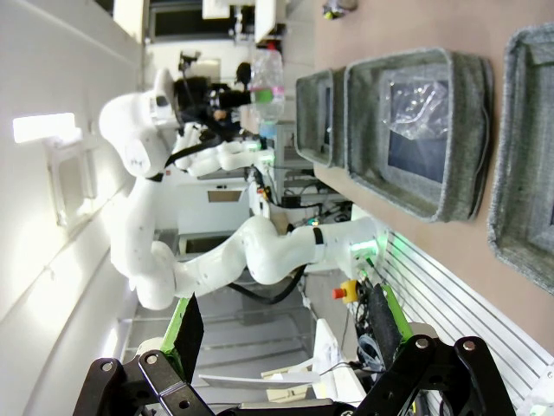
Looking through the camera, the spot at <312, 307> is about 4195mm away.
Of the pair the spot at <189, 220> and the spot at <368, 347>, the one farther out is the spot at <189, 220>.
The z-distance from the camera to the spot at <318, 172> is 1014mm.
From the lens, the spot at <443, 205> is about 342mm away.
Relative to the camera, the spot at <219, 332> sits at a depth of 3953mm.
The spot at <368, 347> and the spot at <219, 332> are 3380mm apart.
